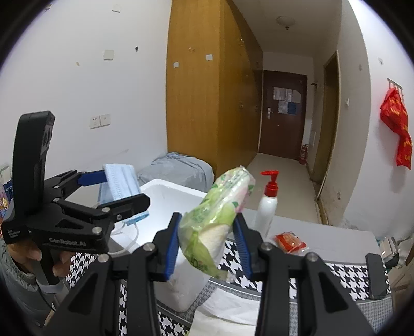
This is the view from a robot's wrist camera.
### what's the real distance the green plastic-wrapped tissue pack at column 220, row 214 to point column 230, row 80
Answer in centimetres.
163.6 cm

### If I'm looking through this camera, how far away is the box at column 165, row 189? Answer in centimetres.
31.9 cm

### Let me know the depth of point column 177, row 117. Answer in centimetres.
148.7 cm

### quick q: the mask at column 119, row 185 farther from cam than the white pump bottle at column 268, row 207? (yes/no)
no

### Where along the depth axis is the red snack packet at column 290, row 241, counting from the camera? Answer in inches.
13.1 in

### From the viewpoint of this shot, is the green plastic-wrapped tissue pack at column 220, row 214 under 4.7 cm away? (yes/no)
no

